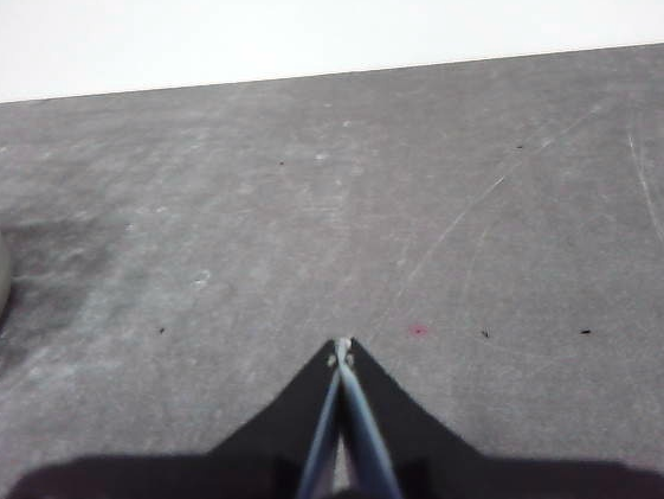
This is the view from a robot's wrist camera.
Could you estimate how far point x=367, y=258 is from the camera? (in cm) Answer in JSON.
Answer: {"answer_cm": 36.9}
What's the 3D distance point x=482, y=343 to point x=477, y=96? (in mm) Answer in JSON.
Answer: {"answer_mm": 392}
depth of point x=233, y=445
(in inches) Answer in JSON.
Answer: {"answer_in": 3.2}
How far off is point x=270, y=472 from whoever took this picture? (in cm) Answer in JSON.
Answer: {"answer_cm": 5.6}
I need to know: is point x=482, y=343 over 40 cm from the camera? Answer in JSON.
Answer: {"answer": false}
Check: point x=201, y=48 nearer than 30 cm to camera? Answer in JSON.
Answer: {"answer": false}
